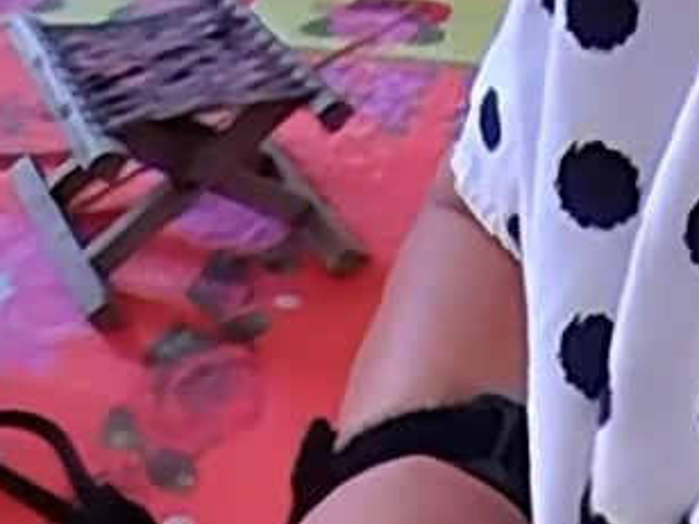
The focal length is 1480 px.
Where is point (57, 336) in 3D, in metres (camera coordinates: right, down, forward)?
(-0.234, 0.060, 1.170)

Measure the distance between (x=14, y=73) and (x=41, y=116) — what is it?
107 mm

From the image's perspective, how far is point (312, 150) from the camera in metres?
1.405

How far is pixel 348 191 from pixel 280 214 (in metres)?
0.087

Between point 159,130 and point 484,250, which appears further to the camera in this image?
point 159,130

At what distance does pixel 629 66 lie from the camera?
10.99 inches

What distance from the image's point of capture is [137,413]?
1.098 meters

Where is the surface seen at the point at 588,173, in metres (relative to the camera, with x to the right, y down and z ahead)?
(0.045, -0.016, 0.283)

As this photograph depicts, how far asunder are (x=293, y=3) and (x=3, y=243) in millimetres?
546

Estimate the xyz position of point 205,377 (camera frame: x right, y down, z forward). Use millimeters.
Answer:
(-112, 90, 1137)

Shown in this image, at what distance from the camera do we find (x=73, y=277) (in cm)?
122.3

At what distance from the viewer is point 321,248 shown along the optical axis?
1.283 metres

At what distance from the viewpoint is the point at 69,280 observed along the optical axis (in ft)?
3.996

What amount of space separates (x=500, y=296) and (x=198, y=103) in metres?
0.839

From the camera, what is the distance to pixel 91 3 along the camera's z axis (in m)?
1.735

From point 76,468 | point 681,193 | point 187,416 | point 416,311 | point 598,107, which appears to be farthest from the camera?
point 187,416

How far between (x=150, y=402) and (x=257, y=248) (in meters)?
0.225

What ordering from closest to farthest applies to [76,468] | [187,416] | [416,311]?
[416,311], [76,468], [187,416]

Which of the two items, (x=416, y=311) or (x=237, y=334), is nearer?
(x=416, y=311)

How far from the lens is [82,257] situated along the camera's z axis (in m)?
1.239

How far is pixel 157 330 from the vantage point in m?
1.184

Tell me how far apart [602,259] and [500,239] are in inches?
4.55
